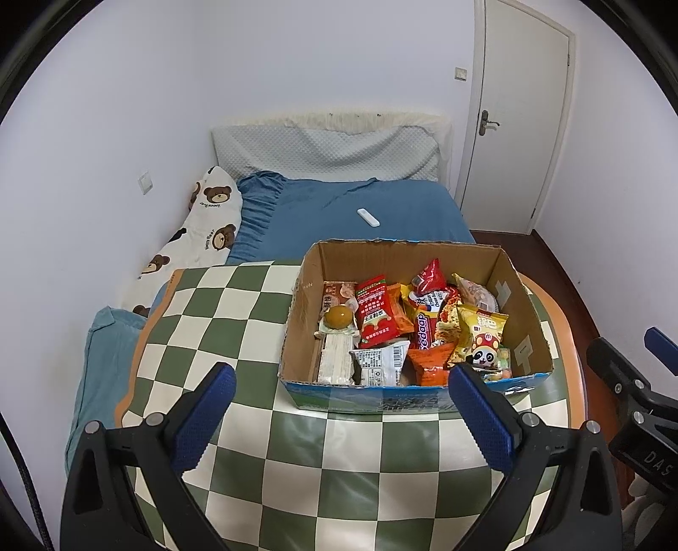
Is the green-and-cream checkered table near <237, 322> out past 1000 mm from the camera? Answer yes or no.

No.

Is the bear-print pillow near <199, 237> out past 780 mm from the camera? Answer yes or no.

Yes.

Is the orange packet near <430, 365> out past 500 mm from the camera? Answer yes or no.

No.

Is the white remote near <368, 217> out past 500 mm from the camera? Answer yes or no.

Yes.

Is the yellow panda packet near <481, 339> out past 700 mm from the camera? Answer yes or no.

No.

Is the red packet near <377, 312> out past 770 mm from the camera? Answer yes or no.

No.

